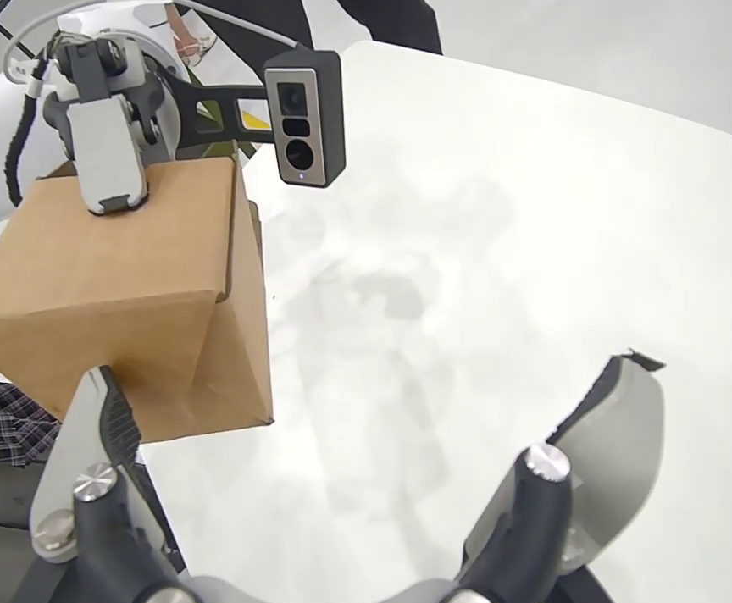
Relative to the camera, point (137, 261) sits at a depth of 12.0 cm.
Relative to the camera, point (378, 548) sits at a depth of 30.3 cm.
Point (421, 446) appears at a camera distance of 32.5 cm.
